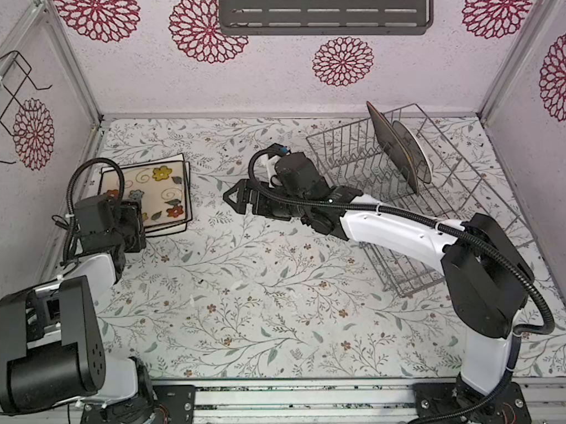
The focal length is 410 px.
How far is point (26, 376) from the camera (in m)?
0.428
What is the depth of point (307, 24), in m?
0.949
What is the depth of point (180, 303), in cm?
88.3
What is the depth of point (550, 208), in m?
1.004
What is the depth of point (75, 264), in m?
0.590
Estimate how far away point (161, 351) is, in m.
0.825
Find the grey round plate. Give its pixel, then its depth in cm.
(415, 150), 93.5 cm
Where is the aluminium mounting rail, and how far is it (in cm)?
(451, 404), 75.5 cm
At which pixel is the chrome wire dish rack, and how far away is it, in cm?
(398, 157), 106.2 cm
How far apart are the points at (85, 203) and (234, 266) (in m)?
0.358
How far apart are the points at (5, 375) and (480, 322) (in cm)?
54.0
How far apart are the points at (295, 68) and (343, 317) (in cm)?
65.9
